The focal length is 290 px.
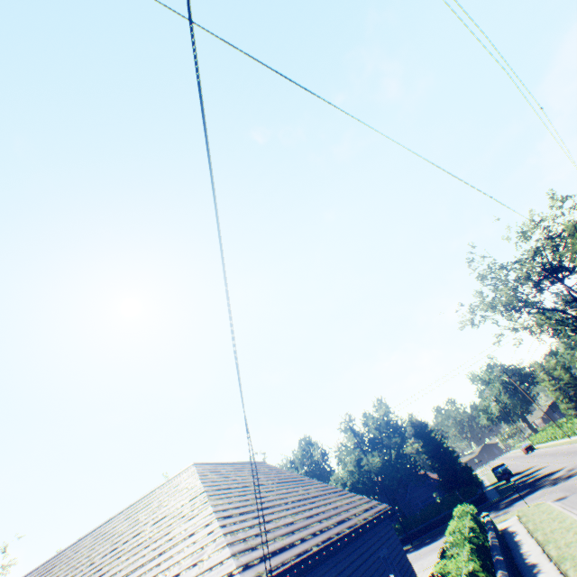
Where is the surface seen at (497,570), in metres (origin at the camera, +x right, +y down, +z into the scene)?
(6.67, 9.00, 9.22)

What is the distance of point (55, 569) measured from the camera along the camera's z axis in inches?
456

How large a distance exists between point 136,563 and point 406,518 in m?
35.7

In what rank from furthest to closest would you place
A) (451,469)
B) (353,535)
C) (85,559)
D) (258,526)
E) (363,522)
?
(451,469), (85,559), (363,522), (353,535), (258,526)

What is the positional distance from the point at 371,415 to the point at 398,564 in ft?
99.9

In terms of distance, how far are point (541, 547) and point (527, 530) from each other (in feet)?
12.1

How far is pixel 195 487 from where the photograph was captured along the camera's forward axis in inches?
378

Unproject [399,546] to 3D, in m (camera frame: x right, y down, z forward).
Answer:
(4.39, 10.18, 11.38)

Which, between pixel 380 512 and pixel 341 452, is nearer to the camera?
pixel 380 512

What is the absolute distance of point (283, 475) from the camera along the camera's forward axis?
13.8 metres

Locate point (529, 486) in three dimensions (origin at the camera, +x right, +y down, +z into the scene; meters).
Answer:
(21.20, 17.39, 25.36)

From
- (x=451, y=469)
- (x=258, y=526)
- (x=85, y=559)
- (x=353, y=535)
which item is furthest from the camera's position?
(x=451, y=469)

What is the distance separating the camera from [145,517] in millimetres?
10164

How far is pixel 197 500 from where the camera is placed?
8.53 meters

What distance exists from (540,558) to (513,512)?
11.4 metres

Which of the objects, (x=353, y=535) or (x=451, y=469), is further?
(x=451, y=469)

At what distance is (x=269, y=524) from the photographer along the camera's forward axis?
7383mm

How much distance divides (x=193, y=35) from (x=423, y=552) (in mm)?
33162

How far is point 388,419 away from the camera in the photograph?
132ft

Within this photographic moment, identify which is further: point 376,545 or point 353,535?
point 376,545

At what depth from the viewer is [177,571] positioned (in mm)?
6121

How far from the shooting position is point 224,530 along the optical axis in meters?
6.41

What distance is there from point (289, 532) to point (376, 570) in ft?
12.9
